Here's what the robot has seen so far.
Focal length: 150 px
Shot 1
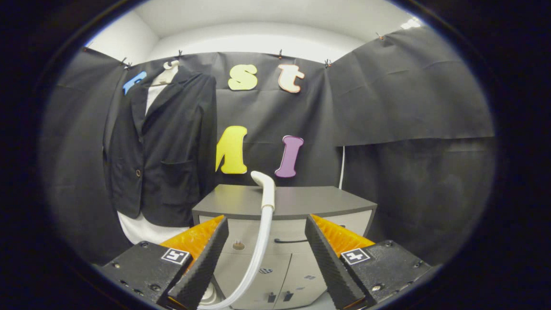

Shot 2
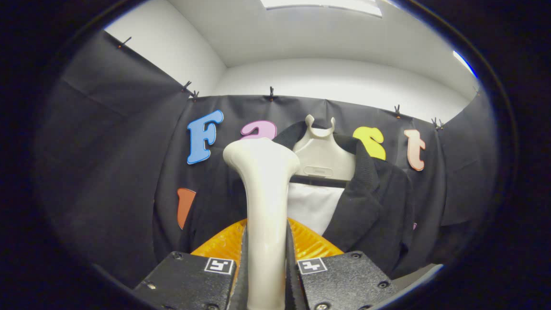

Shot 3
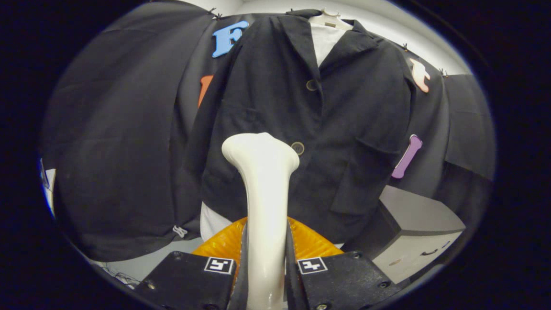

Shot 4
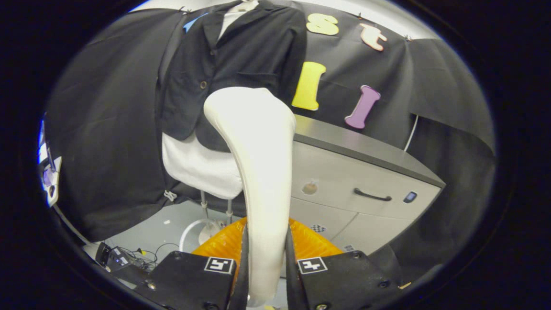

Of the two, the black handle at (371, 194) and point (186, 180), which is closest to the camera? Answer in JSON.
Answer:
{"result": "black handle at (371, 194)"}
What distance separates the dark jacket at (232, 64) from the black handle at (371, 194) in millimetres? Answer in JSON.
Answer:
{"result_mm": 529}
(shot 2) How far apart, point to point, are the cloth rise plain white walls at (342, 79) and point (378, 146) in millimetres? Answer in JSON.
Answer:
{"result_mm": 960}
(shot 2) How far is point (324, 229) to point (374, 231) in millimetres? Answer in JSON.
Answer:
{"result_mm": 79}
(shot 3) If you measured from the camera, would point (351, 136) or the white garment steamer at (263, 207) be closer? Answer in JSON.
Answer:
{"result": "white garment steamer at (263, 207)"}
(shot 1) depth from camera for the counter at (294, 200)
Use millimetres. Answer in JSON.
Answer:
{"result_mm": 459}
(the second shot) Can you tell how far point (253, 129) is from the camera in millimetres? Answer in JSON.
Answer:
{"result_mm": 790}
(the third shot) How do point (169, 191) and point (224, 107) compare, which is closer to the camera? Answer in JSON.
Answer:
{"result": "point (224, 107)"}
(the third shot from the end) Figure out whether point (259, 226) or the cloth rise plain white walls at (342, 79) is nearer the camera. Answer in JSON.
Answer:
{"result": "point (259, 226)"}
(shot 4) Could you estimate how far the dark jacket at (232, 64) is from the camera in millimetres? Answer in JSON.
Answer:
{"result_mm": 333}
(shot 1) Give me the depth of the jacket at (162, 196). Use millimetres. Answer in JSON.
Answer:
{"result_mm": 344}
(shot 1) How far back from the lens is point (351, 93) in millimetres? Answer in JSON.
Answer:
{"result_mm": 735}
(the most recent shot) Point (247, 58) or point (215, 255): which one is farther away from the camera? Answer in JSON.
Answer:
{"result": "point (247, 58)"}
